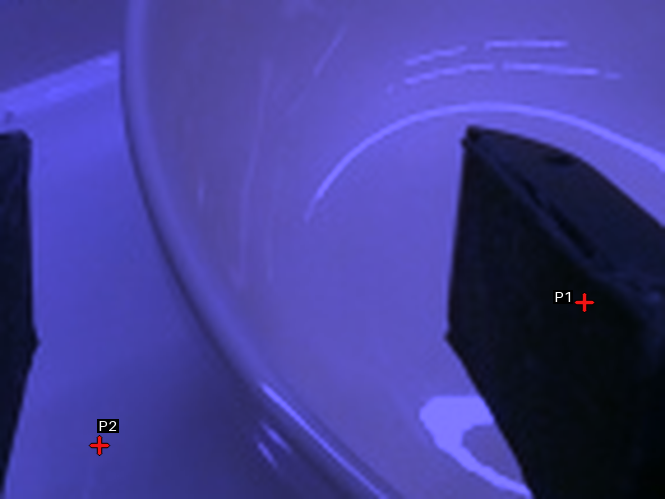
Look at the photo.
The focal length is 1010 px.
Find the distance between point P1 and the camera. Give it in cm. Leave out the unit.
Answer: 8.2
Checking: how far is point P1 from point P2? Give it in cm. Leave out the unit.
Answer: 8.6
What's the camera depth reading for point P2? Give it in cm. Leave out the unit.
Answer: 14.5
